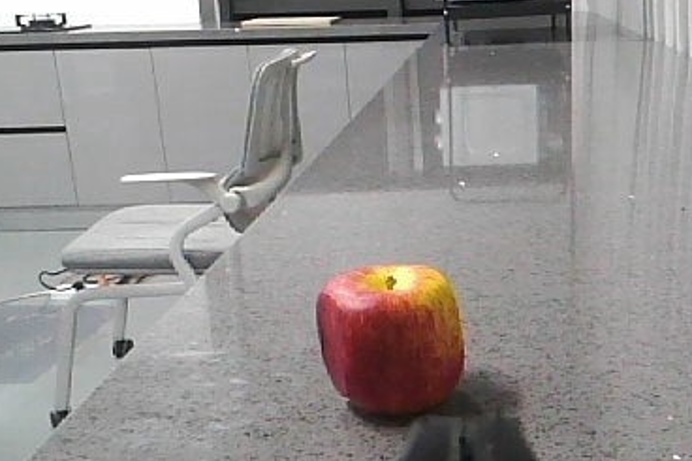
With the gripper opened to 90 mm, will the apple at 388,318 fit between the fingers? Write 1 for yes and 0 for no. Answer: 1
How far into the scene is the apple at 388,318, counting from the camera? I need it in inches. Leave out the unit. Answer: 16.8
